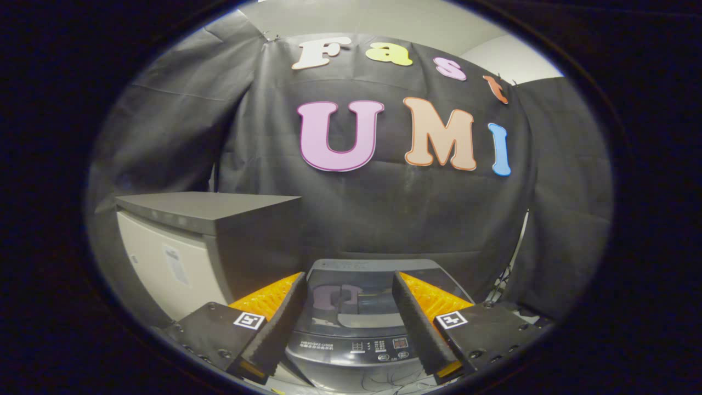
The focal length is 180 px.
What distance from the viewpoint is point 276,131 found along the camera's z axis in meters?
0.13

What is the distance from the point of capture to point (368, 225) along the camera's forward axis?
5.59 inches

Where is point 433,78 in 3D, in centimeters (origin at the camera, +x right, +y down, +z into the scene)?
(8.3, -15.5, 13.0)

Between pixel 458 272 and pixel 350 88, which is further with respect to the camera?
pixel 458 272

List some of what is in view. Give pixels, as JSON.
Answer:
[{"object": "washing machine", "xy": [362, 351]}]

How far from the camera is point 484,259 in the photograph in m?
0.16

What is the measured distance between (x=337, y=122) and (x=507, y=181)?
0.18 m

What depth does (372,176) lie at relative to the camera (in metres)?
0.14

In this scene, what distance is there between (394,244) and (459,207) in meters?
0.07

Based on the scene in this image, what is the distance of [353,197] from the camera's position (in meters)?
0.14

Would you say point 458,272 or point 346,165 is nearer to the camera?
point 346,165

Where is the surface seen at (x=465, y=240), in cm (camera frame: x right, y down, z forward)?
(10.9, 4.0, 15.0)

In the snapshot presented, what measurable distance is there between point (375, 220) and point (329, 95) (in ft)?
0.42

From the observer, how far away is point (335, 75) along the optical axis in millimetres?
125

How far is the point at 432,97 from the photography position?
0.423 feet

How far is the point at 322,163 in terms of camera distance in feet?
0.43

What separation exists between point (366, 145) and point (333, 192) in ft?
0.16
